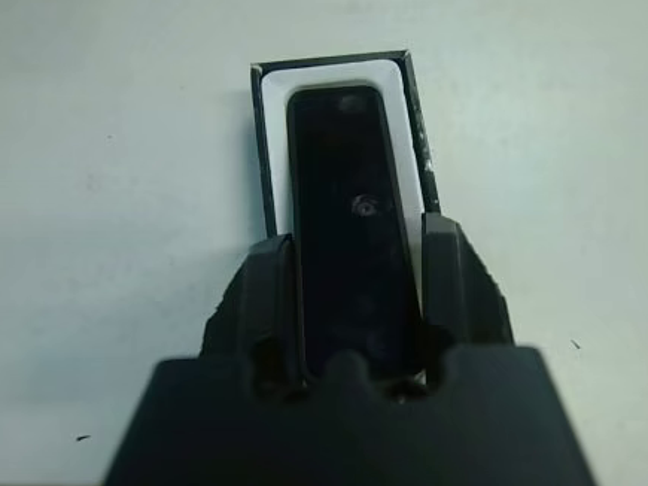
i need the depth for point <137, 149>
approximately 14.8 centimeters
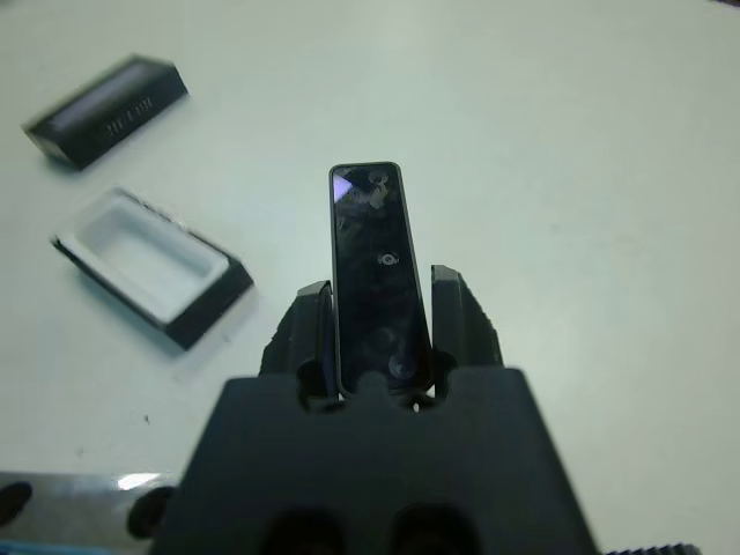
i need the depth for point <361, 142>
approximately 24.8 centimeters
